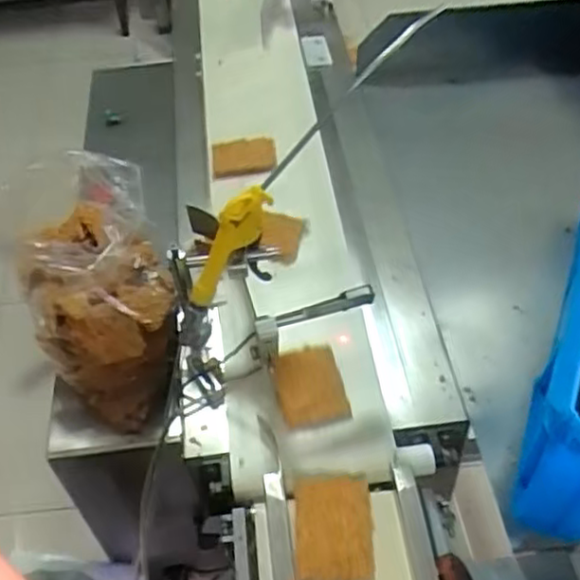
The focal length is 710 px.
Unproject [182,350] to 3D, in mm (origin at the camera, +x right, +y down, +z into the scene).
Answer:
(-115, 65, 755)

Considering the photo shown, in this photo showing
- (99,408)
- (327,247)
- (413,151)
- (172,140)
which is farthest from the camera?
(413,151)

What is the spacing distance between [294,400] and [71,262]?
0.270 meters

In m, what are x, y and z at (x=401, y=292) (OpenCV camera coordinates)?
(0.135, 0.003, 0.861)

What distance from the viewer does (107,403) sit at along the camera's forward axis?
2.676 ft

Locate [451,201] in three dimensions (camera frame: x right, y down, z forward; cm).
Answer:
(31.1, -17.0, 138.0)

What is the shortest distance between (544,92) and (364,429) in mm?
812

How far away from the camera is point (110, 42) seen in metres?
2.059

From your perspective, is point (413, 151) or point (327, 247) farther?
point (413, 151)

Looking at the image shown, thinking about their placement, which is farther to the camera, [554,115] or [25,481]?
[25,481]

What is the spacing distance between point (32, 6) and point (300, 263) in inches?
54.09

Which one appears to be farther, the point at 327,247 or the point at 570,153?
the point at 570,153

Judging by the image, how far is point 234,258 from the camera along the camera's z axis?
2.390 feet

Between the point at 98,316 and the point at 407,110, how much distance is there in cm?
68.1

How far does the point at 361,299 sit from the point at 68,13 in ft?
5.430

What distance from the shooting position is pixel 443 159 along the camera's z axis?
134.4 cm

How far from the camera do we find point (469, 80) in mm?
1208

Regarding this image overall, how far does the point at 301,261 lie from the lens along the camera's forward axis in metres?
0.918

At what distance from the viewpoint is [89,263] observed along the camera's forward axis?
29.57 inches

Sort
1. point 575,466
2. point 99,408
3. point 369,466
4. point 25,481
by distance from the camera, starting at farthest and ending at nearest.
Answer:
point 25,481, point 99,408, point 369,466, point 575,466

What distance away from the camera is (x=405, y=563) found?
1.987 ft

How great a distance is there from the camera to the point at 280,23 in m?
1.274

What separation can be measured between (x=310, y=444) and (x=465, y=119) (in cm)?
76.8
